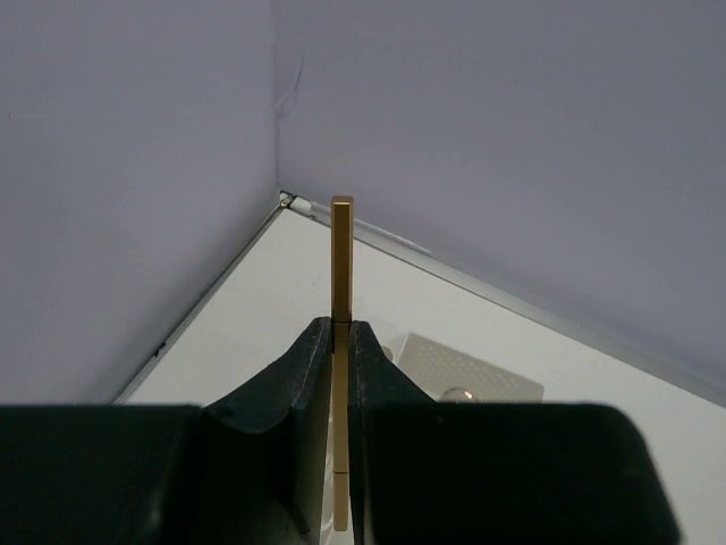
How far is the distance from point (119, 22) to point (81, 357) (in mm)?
263

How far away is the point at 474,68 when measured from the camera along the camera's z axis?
14.09 inches

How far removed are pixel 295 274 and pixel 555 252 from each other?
285mm

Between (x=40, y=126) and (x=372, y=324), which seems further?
(x=372, y=324)

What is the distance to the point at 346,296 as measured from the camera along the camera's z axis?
13.9 centimetres

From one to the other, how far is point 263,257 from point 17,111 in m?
0.298

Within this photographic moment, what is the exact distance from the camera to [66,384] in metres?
0.371

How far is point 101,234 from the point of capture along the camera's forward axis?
336 millimetres

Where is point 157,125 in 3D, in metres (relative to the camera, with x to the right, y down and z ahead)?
(-0.156, -0.119, 0.340)

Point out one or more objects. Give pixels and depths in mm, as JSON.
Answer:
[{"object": "thin tan-gold pencil", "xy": [340, 244], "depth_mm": 132}]

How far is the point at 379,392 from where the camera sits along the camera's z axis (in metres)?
0.086

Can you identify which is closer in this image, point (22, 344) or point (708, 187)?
point (22, 344)

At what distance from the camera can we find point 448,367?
364 millimetres

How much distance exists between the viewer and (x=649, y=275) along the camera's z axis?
0.431 metres

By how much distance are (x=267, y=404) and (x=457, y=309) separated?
0.448 metres

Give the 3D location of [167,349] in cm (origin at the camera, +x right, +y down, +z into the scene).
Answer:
(-19.5, 7.1, 45.0)

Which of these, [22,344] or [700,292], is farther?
[700,292]

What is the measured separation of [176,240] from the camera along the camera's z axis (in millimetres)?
432
